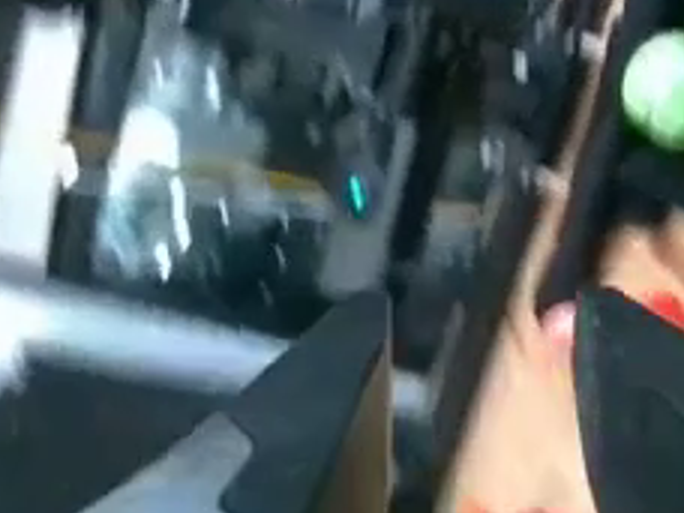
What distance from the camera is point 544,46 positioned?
737mm

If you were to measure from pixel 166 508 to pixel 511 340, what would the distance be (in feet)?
2.227

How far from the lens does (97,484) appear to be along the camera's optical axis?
82.5cm

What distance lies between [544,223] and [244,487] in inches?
27.05

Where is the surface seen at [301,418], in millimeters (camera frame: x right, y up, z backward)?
(-3, -12, -75)

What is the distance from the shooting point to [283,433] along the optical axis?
0.240ft

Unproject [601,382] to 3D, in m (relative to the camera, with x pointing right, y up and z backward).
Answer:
(0.025, -0.012, -0.092)

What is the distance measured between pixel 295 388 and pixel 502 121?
27.64 inches

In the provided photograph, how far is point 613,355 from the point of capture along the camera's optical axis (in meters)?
0.087

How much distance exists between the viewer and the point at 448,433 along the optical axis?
828 mm

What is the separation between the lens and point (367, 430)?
0.082 m

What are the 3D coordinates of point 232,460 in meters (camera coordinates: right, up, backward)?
(-0.007, -0.014, -0.069)

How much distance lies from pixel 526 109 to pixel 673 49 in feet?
0.961

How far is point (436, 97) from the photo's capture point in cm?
78.3

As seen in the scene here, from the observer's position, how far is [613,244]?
557 mm

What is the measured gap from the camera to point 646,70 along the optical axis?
0.471m
